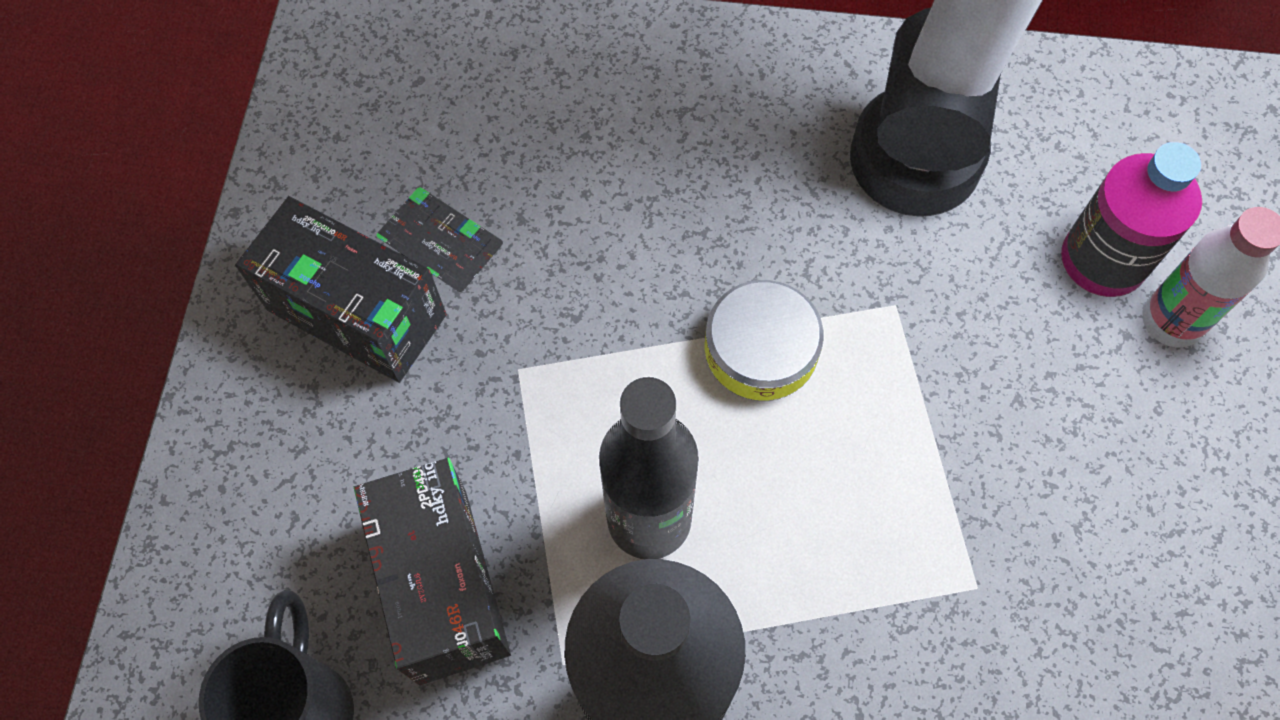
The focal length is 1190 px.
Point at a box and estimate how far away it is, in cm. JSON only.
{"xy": [430, 572], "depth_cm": 74.8}
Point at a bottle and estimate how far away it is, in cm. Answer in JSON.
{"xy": [654, 645], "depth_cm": 50.1}
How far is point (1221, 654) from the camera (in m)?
0.801
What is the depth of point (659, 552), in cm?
81.3
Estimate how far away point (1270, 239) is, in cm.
76.2
